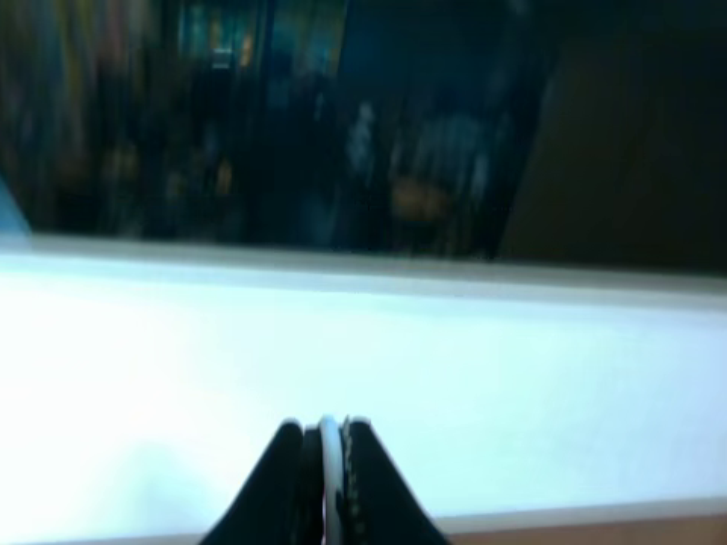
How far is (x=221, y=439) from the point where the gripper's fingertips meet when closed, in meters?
0.52

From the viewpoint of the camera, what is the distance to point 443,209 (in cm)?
84.7

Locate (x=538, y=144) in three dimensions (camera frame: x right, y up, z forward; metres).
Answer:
(0.289, 0.213, 0.841)

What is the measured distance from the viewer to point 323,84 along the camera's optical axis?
28.50 inches

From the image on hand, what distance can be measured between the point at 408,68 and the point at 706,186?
619 millimetres

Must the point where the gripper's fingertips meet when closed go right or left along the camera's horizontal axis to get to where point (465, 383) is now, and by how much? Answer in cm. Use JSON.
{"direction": "right", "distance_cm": 13.3}

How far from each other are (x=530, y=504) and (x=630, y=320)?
1.054 ft

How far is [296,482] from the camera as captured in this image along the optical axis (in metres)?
0.07

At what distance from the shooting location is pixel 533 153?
2.772ft

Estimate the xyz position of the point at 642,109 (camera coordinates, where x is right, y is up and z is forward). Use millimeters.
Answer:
(468, 274, 859)

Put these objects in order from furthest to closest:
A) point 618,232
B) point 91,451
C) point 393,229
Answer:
1. point 618,232
2. point 393,229
3. point 91,451

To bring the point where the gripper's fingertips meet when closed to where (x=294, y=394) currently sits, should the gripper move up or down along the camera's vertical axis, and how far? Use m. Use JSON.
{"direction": "down", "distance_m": 0.106}

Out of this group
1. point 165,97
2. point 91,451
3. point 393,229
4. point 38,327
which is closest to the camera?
point 38,327

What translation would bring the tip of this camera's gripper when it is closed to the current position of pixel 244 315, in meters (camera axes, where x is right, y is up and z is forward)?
(-0.116, -0.011, 0.408)

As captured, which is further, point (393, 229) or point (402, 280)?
point (393, 229)

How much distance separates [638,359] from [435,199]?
0.38 m

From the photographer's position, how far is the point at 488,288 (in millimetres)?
569

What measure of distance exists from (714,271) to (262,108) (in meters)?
0.93

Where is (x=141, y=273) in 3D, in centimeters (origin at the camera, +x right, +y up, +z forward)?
(-21.4, -0.1, 45.8)

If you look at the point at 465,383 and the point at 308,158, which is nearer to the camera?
the point at 465,383

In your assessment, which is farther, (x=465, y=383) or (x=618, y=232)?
(x=618, y=232)

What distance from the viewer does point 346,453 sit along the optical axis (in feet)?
0.26

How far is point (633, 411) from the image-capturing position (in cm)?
72.0

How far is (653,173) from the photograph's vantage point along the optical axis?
0.91 meters

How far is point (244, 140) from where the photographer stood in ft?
2.38

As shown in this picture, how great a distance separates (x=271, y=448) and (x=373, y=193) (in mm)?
747

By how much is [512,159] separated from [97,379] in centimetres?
69.8
